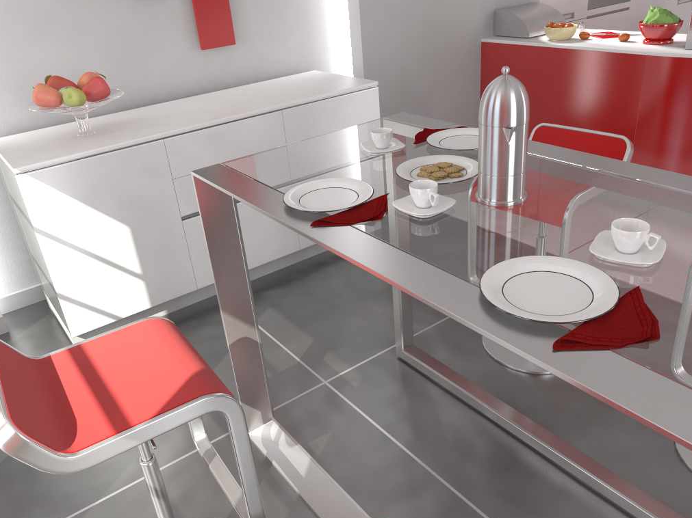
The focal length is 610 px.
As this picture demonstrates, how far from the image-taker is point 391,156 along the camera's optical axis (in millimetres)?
1696

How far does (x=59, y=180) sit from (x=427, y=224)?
5.83 feet

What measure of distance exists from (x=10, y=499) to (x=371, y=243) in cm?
163

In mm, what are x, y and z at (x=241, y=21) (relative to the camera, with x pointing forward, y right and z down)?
(3377, -578, -1322)

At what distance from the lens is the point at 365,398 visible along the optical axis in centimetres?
231

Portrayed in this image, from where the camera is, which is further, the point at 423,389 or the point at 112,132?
the point at 112,132

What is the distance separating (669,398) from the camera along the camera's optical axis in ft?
2.47

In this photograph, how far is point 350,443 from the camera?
6.90 feet

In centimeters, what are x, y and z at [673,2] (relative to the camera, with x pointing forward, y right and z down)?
(549, 296, -232)

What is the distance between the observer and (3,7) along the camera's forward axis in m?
2.71

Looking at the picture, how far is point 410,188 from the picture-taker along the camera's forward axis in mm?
1321

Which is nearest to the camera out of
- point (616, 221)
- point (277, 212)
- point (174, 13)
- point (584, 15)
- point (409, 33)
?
point (616, 221)

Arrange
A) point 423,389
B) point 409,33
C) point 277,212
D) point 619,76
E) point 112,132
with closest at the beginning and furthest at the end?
point 277,212, point 423,389, point 112,132, point 619,76, point 409,33

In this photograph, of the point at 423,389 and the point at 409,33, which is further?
the point at 409,33

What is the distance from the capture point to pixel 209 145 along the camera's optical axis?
2.77 m

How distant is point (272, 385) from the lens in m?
2.42

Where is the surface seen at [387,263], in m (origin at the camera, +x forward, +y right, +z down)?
(1.13, 0.08, 0.01)

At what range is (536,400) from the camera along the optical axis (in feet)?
7.29

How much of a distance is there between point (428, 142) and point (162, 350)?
3.01 ft

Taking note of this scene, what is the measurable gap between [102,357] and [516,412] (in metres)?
1.42

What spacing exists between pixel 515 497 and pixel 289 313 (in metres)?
1.39

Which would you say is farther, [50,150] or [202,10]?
[202,10]

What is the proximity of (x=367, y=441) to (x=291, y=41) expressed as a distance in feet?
8.09
